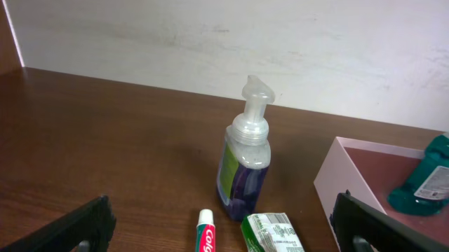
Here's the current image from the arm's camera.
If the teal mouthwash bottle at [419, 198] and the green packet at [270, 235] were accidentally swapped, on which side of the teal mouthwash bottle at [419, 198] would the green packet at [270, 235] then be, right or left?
right
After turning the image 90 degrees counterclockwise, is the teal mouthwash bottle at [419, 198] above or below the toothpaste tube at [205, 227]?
above
